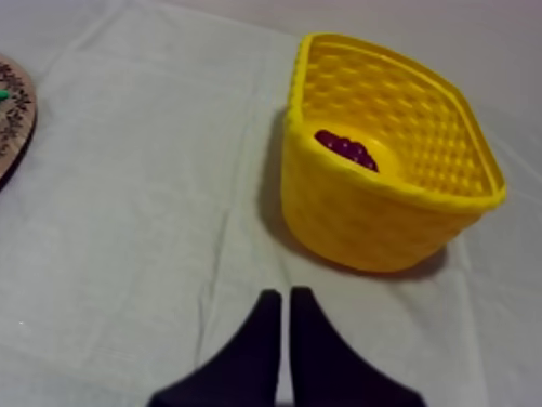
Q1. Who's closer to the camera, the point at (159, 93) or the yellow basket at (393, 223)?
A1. The yellow basket at (393, 223).

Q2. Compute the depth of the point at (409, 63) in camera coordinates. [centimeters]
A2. About 40.7 centimeters.

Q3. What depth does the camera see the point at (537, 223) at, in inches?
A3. About 18.1 inches.

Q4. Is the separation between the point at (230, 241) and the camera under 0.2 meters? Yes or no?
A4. No.

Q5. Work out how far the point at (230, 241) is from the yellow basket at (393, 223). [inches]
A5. About 4.9 inches.

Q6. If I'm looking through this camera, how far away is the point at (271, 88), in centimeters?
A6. About 48.9 centimeters.

